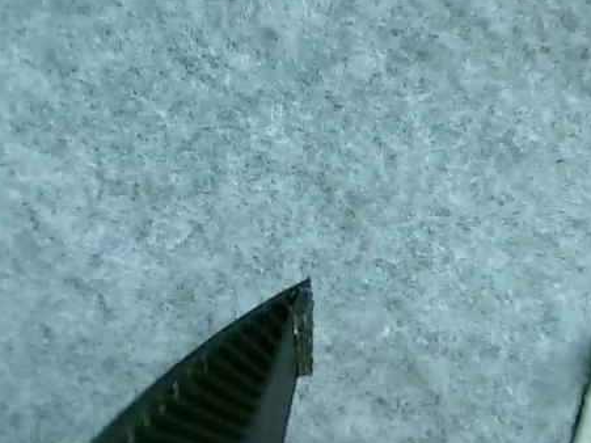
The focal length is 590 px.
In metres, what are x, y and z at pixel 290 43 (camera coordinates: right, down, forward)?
(-0.001, -0.040, 0.135)

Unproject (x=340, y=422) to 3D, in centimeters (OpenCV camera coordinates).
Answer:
(1.2, 5.3, 15.5)

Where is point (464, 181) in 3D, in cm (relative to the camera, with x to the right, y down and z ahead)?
(4.1, -1.0, 14.0)

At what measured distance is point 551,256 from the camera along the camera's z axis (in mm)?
144

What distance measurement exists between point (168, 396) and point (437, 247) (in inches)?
3.00

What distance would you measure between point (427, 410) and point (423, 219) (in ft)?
0.169

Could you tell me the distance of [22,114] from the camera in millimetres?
140

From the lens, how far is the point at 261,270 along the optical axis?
147 mm

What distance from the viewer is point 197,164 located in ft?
0.464

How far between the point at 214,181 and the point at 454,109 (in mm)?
59

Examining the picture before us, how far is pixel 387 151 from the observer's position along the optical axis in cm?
13.9

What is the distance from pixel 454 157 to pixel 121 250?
0.273 feet

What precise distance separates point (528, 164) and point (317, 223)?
5.3 centimetres

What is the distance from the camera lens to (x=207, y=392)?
3.87 inches

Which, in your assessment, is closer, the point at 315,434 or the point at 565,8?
the point at 565,8

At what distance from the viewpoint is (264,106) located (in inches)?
5.43

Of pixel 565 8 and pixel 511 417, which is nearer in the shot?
pixel 565 8

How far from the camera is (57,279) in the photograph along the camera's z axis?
5.85 inches

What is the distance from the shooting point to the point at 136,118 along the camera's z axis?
0.139m
